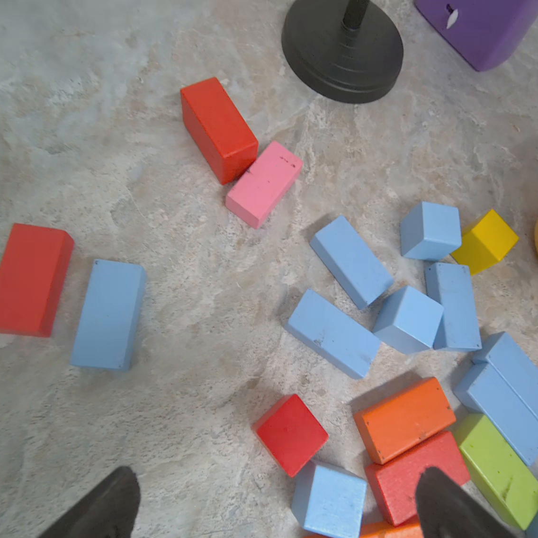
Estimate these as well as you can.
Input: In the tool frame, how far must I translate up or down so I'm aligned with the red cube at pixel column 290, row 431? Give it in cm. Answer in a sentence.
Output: The up/down offset of the red cube at pixel column 290, row 431 from the tool axis, in gripper coordinates, is 4.6 cm down.
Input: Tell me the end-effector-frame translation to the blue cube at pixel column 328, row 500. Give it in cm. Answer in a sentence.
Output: Using the gripper's own axes, the move from the fingertips to the blue cube at pixel column 328, row 500 is 2.5 cm right, 7.2 cm down and 3.8 cm forward.
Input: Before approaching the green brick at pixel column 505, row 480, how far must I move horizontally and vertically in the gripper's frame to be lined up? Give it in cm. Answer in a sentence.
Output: The alignment correction needed for the green brick at pixel column 505, row 480 in the end effector's frame is 13.9 cm right and 9.5 cm down.
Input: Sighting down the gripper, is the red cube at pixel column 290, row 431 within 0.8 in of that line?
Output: No.
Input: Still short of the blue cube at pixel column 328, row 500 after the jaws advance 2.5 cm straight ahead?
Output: Yes.
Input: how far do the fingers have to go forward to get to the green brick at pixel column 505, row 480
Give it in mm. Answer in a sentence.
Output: Ignoring sideways offset, the green brick at pixel column 505, row 480 is ahead of the fingertips along the tool axis by 64 mm.
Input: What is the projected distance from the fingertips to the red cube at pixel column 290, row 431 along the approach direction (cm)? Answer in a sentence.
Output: For the fingertips to be even with the red cube at pixel column 290, row 431, the arm must advance 5.6 cm.
